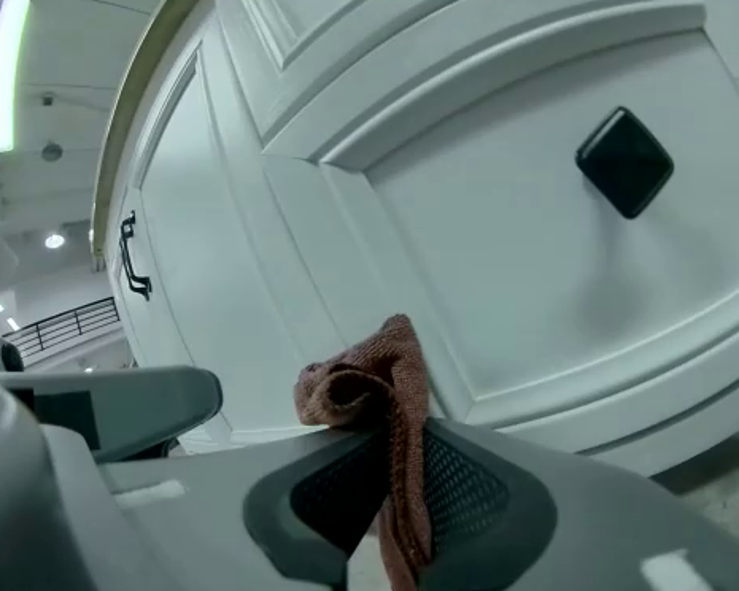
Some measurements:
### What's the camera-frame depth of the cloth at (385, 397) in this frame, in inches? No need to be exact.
About 4 inches.

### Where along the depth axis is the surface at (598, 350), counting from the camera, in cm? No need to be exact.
About 7 centimeters.

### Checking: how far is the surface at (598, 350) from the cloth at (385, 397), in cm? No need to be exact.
About 10 centimeters.

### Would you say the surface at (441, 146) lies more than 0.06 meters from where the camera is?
Yes.

